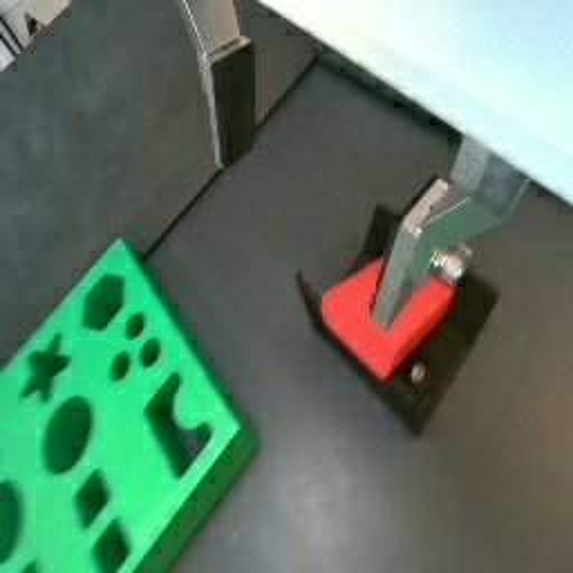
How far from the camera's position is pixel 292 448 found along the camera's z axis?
0.31m

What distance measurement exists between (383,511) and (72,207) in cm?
40.0

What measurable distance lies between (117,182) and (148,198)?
0.04 m

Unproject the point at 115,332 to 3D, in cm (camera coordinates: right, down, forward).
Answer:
(-16.3, 3.2, 34.4)

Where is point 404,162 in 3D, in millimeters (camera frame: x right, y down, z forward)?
(138, -105, 388)

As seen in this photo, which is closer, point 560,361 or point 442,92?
point 442,92

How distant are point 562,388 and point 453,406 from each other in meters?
0.08

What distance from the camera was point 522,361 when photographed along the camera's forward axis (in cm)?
28.4

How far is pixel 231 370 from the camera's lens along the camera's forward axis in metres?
0.35

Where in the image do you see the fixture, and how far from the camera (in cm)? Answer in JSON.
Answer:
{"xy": [446, 361], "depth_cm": 29.4}

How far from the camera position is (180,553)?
0.987ft

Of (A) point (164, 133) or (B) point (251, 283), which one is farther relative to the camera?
(A) point (164, 133)

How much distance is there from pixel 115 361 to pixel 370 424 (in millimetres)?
240

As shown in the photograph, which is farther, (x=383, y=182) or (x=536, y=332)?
(x=383, y=182)

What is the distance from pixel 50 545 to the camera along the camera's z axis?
0.925 feet

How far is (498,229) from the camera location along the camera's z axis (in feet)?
1.09

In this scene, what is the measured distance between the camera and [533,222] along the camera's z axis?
12.75 inches

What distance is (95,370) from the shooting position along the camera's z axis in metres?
0.33

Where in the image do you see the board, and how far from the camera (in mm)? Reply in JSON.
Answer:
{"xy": [101, 428], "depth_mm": 309}
